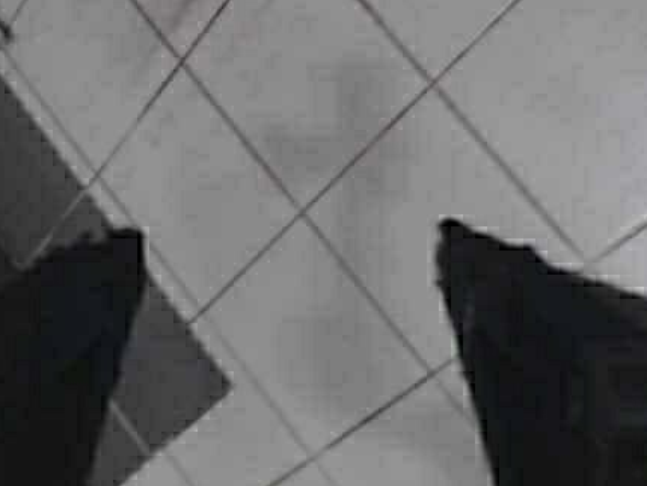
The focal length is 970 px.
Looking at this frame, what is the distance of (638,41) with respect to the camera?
3.440ft

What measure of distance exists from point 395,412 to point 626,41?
0.613 metres

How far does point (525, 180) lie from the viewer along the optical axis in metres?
1.173

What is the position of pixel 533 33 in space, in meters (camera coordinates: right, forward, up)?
(0.240, 1.111, 0.239)

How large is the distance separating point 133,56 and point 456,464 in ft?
2.406

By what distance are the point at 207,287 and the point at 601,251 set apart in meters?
0.624

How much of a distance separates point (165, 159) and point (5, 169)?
11.83 inches

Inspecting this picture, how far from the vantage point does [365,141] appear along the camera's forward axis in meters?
1.278

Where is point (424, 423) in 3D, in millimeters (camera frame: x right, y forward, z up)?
(140, 1372, -249)

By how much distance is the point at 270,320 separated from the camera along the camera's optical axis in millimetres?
1464

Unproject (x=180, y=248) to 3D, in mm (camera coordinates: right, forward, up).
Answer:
(-219, 1512, -8)

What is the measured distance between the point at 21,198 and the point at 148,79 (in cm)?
33.1

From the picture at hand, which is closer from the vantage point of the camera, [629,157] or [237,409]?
[629,157]

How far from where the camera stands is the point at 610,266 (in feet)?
3.761

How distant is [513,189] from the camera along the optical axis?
1184mm

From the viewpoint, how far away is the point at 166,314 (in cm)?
155.5

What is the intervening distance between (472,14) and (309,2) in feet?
0.740

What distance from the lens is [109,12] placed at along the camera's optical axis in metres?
1.383

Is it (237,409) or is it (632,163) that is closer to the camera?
(632,163)

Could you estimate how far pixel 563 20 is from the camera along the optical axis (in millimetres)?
1086
